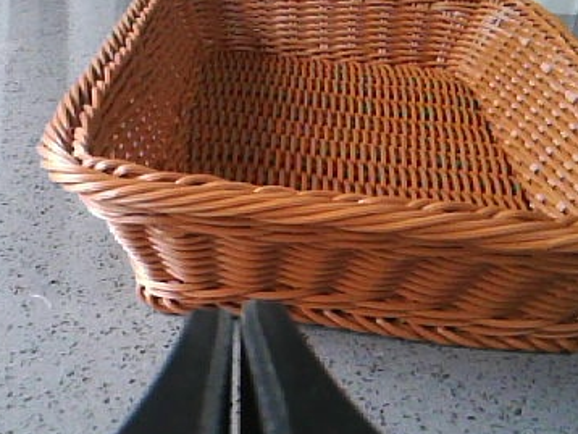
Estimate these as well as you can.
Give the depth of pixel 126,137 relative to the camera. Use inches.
12.9
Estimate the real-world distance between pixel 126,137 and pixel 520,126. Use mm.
216
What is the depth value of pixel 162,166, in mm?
363
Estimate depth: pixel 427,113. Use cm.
46.6
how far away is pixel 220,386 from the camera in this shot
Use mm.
91
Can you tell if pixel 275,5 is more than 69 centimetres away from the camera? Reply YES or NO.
NO
